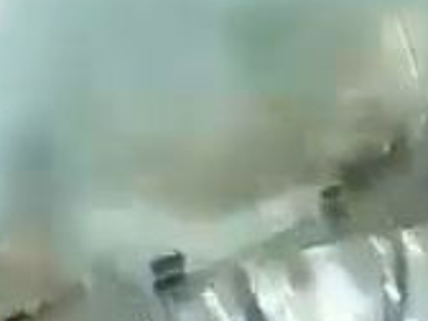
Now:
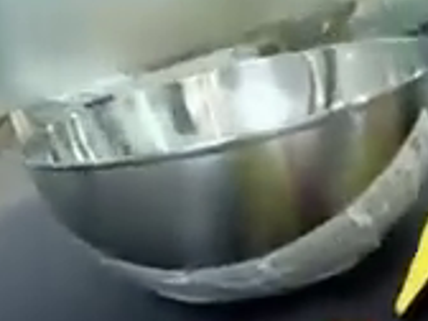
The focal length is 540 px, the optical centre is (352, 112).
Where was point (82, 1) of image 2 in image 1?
[135, 155]
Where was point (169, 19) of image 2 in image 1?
[223, 166]
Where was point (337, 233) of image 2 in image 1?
out of view
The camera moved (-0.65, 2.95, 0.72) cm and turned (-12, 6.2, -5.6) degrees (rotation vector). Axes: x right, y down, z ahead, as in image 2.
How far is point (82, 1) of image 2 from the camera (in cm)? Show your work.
Same point in image 1: (135, 155)
Lens distortion: too large to triangulate
Depth: about 60.3 cm
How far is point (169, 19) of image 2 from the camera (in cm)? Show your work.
Same point in image 1: (223, 166)
Lens distortion: too large to triangulate
Depth: about 72.7 cm
